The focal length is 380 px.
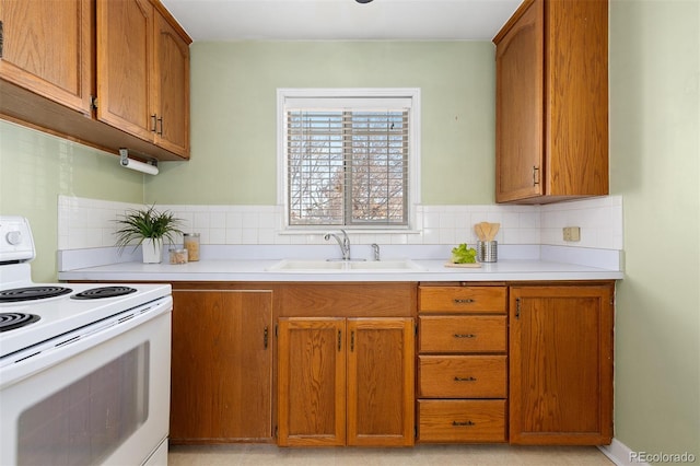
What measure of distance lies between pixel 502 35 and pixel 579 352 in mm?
1869

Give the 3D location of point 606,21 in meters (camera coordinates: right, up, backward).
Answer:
(1.30, 1.07, -1.90)

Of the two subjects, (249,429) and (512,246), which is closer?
(249,429)

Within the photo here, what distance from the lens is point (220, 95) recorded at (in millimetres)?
2455

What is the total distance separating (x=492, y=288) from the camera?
1.82m

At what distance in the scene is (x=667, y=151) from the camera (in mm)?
1582

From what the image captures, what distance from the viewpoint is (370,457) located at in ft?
6.05

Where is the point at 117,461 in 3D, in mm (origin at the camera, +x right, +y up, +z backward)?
(-726, -712, -1175)

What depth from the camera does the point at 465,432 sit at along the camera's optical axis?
1.82m

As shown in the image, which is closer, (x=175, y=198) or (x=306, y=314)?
(x=306, y=314)

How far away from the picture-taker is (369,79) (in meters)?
2.46

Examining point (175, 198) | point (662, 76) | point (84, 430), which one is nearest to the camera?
point (84, 430)

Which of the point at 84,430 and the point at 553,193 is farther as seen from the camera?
the point at 553,193

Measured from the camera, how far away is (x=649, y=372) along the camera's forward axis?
1.67 metres

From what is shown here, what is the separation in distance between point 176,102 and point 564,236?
245 cm

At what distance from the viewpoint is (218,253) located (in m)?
2.46

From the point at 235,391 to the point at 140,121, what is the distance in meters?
1.40

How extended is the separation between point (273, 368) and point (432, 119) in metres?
1.79

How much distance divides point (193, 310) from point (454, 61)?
217 cm

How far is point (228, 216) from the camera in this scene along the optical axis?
2473mm

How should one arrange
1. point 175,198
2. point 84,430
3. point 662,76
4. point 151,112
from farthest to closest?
point 175,198
point 151,112
point 662,76
point 84,430

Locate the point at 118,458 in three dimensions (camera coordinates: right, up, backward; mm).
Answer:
(-727, -710, -1182)

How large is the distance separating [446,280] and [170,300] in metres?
1.23
